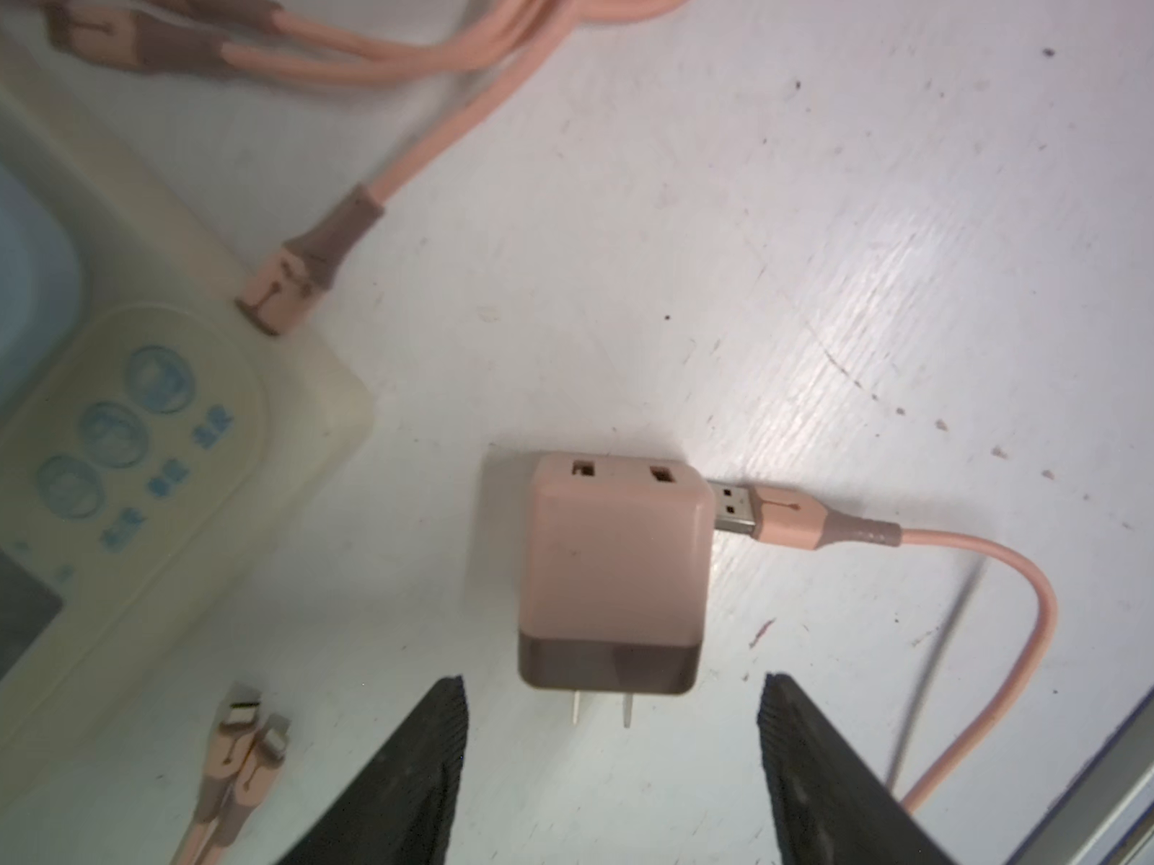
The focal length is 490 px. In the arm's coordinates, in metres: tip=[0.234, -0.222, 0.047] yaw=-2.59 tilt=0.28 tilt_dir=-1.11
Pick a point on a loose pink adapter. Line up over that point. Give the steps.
Loose pink adapter: at (611, 584)
Spot straight below the gripper: (618, 665)
Gap right in the picture ~ -0.002 m
Gap up in the picture ~ 0.019 m
Picture right, in the arm's axes = (cos(yaw), sin(yaw)) = (cos(-2.59), sin(-2.59)) = (-0.852, -0.524)
Picture up, in the arm's axes = (-sin(yaw), cos(yaw)) = (0.524, -0.852)
Move = gap right * picture right + gap up * picture up = -0.002 * (-0.852, -0.524) + 0.019 * (0.524, -0.852) = (0.012, -0.015) m
New position = tip + move = (0.234, -0.222) + (0.012, -0.015) = (0.246, -0.237) m
Length of the move = sqrt(0.012**2 + (-0.015)**2) = 0.019 m
Lined up before moving (within 0.02 m)? 0.019 < 0.02, so yes
